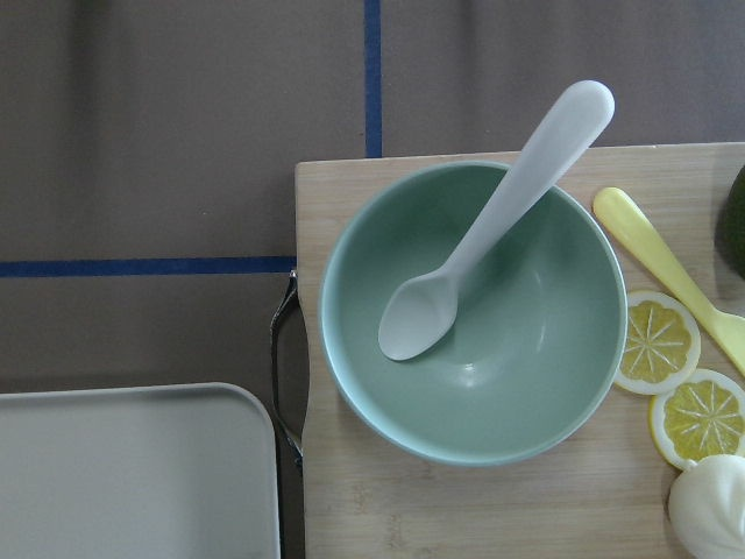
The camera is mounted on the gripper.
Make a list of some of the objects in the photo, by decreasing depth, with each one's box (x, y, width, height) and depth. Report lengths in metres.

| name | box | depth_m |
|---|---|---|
| gray tray | [0, 383, 279, 176] | 0.327 |
| yellow spoon | [594, 187, 151, 188] | 0.312 |
| lemon slice | [615, 291, 86, 104] | 0.308 |
| wooden cutting board | [296, 143, 449, 416] | 0.308 |
| lemon slice | [650, 369, 95, 100] | 0.306 |
| white garlic bulb | [668, 455, 77, 104] | 0.280 |
| white spoon | [378, 80, 237, 281] | 0.278 |
| green bowl | [319, 162, 307, 304] | 0.277 |

